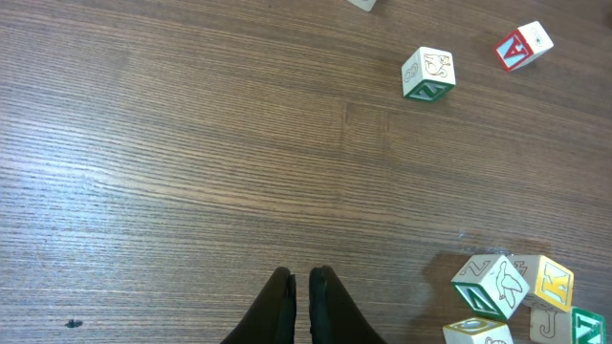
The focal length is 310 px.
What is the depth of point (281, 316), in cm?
7.1
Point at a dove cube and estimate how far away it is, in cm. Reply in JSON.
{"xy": [490, 283], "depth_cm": 20.1}
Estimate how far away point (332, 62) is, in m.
0.257
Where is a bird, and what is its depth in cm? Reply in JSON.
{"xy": [509, 286], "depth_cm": 20.4}
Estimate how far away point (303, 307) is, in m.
0.198
